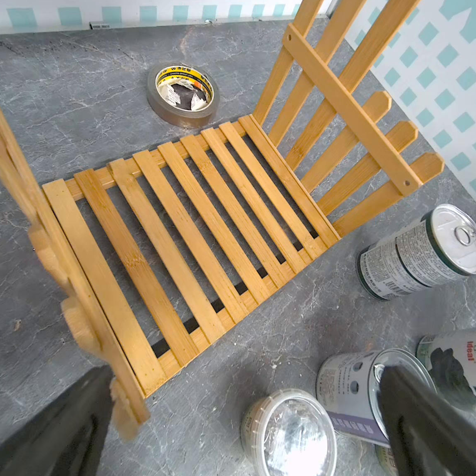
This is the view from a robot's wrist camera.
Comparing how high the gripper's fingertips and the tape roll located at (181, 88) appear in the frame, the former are lower.
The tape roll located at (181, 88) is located 396mm from the end effector's fingertips.
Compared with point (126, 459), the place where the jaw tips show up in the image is higher.
